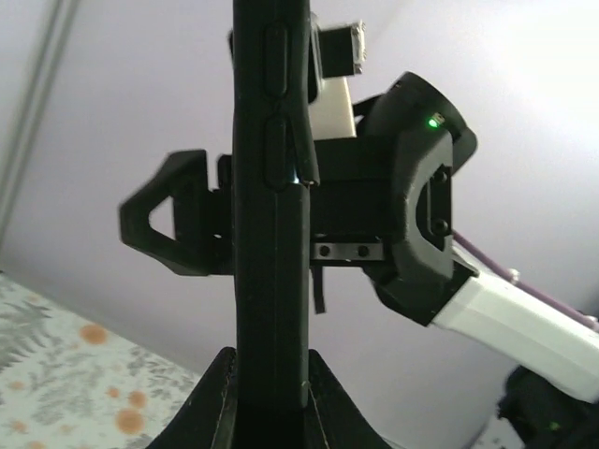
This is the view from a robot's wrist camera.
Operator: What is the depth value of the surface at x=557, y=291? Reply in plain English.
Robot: About 28.6 inches from the camera.
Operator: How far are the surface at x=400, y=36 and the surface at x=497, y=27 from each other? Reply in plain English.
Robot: Somewhere around 5.3 inches.
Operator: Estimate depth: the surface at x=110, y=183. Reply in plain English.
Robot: It's roughly 26.3 inches from the lens.
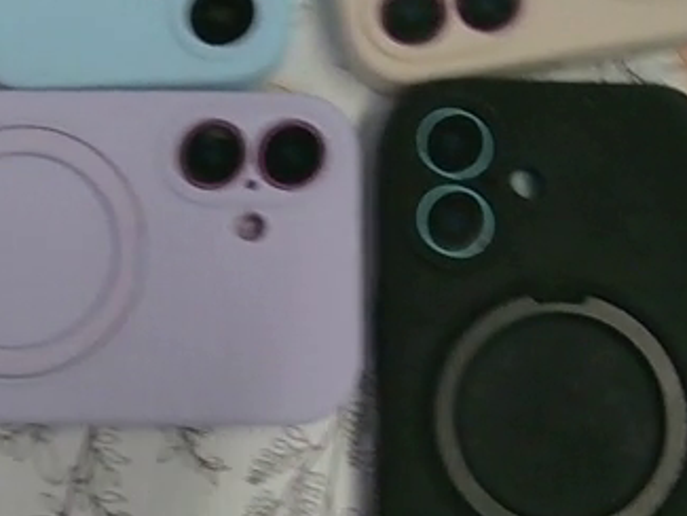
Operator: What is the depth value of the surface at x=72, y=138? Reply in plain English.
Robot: About 8.0 inches from the camera.
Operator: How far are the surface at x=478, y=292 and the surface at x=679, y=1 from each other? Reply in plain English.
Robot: Somewhere around 3.5 inches.
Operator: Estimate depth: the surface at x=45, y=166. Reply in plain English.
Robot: It's roughly 8.0 inches from the lens.
